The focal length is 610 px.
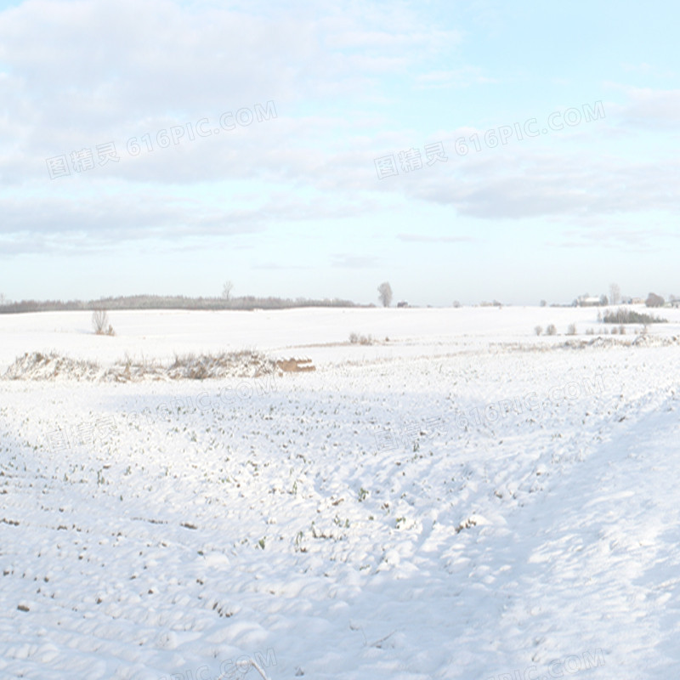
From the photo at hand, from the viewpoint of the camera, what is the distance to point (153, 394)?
90.2ft

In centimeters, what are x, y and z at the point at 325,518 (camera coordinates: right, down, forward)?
(-26, 325, 1118)

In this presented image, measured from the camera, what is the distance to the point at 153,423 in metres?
20.3

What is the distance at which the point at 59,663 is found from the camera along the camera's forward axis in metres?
6.16

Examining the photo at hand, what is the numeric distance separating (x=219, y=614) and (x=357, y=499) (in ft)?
17.4

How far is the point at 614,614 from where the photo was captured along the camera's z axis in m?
6.23

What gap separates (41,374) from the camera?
3588 cm

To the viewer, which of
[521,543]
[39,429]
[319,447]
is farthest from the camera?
[39,429]

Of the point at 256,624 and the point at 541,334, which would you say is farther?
the point at 541,334

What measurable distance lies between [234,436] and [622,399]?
39.8 feet

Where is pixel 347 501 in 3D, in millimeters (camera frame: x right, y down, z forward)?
(144, 3214, 12211)

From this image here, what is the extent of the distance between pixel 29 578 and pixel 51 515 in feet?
10.1

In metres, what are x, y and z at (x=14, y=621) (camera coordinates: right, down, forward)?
(-3.76, 3.25, 7.07)

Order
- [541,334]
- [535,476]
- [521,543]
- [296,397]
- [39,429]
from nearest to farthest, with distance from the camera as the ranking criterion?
1. [521,543]
2. [535,476]
3. [39,429]
4. [296,397]
5. [541,334]

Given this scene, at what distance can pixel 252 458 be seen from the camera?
15758 mm

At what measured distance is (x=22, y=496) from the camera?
12570 mm

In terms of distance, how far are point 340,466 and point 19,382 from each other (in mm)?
26106

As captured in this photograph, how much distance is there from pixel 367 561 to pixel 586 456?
21.6 feet

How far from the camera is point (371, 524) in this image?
1072cm

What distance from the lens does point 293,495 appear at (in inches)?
500

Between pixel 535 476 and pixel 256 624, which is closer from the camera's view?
pixel 256 624

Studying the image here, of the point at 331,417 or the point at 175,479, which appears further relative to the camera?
the point at 331,417

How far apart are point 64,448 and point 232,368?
19.8 meters
